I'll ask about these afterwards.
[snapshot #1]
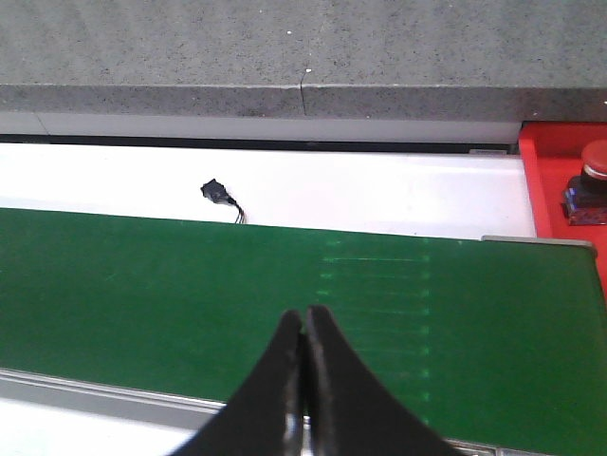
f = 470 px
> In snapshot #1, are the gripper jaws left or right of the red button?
Left
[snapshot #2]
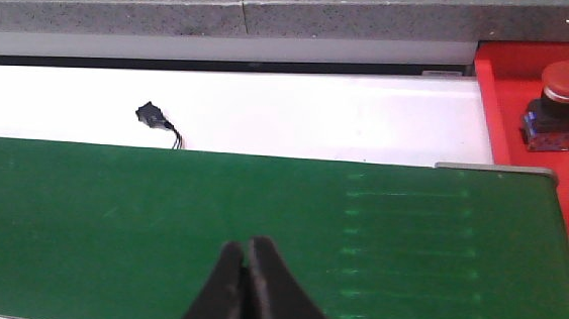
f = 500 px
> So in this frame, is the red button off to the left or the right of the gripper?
Right
